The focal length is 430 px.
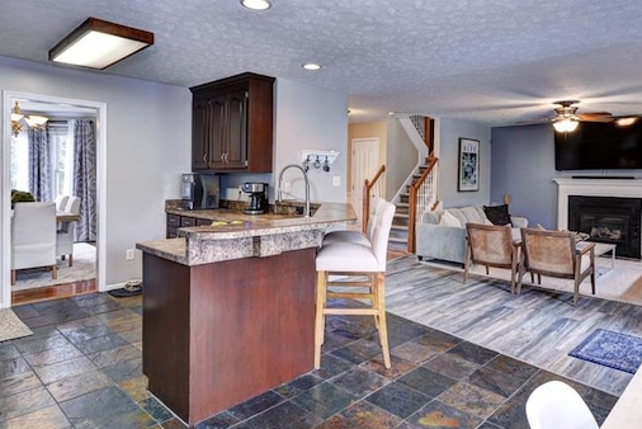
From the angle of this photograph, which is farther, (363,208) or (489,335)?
(363,208)

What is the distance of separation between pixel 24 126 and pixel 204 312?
7866 mm

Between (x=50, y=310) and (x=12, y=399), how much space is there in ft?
6.01

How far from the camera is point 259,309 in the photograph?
2.55m

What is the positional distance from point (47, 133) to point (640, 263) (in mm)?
10620

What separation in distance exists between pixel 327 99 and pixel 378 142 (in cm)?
383

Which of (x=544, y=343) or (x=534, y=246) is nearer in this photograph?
(x=544, y=343)

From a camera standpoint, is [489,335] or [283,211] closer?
[489,335]

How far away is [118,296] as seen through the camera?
4.69 meters

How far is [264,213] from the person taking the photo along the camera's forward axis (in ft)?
15.3

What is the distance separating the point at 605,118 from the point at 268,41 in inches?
177

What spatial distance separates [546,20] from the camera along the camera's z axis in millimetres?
2715

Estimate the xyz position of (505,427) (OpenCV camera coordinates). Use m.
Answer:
(0.98, 1.12, 2.23)

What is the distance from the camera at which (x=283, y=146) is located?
15.3 feet

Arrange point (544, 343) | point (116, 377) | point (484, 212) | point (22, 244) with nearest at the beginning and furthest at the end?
point (116, 377), point (544, 343), point (22, 244), point (484, 212)

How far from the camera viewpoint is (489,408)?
242cm

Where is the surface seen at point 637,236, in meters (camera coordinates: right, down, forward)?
(5.44, 0.38, 7.05)

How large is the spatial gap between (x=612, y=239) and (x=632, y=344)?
4.84 m

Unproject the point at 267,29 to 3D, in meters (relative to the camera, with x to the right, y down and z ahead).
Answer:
(-0.38, -1.31, 3.06)

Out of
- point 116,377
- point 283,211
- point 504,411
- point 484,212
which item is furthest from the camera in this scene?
point 484,212

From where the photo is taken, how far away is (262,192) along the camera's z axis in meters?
4.55

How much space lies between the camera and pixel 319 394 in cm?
262

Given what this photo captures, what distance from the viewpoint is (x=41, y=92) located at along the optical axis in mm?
4367
